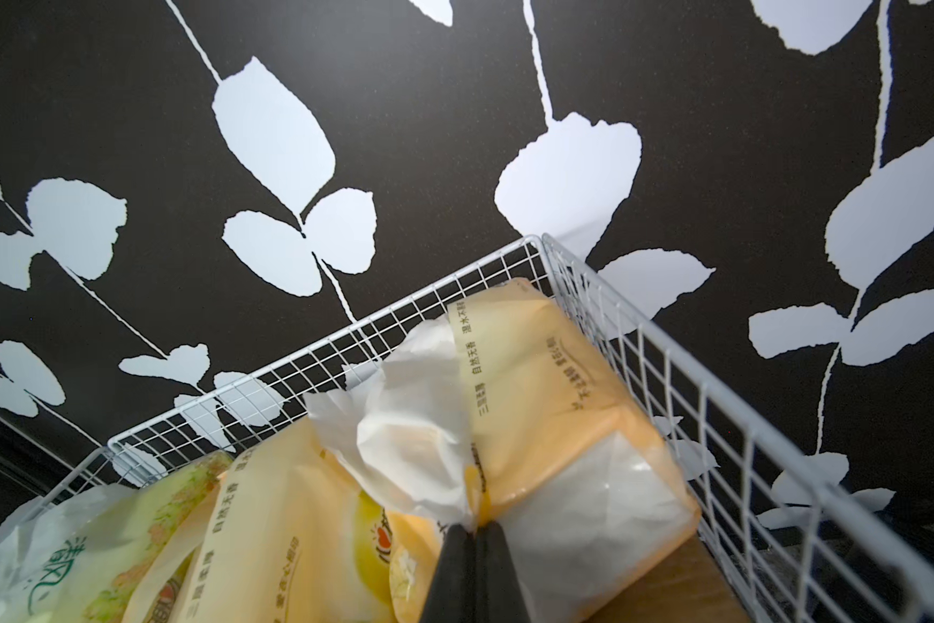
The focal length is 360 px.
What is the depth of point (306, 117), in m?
0.254
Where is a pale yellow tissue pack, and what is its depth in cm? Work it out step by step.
Position in the image: (547, 476)
Opposite edges: (481, 484), (637, 405)
Size in the image = sqrt((637 - 481)^2 + (484 - 405)^2) = 175 px
Actual size ≈ 4.8 cm
Depth = focal length * actual size / size in the image = 360 * 4.8 / 175 = 9.9 cm
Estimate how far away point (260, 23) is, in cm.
22.9
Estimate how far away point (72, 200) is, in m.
0.299
